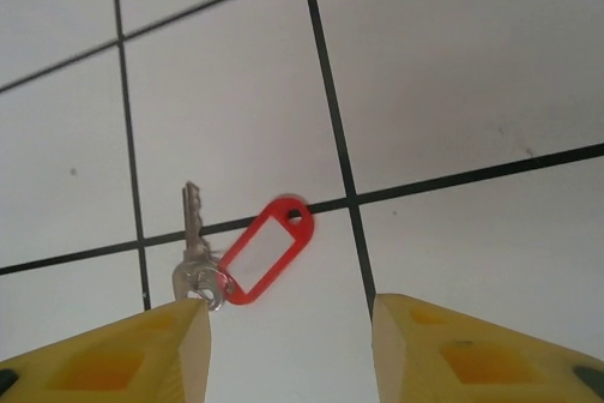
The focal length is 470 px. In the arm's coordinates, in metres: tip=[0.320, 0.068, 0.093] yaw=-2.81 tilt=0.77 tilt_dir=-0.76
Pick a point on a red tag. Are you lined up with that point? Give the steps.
Red tag: pixel (266, 250)
Going straight down, the gripper lands at: (385, 283)
Offset right in the image ≈ -0.046 m
Offset up in the image ≈ 0.012 m
Image right, in the arm's axes = (cos(yaw), sin(yaw)) = (cos(-2.81), sin(-2.81)) = (-0.946, -0.326)
Image up, in the arm's axes = (-sin(yaw), cos(yaw)) = (0.326, -0.946)
Move = offset right * image right + offset up * image up = -0.046 * (-0.946, -0.326) + 0.012 * (0.326, -0.946) = (0.047, 0.004) m
New position = tip + move = (0.320, 0.068) + (0.047, 0.004) = (0.367, 0.072) m
Length of the move = sqrt(0.047^2 + 0.004^2) = 0.047 m
Lined up (within 0.02 m)? 0.047 >= 0.02, so no
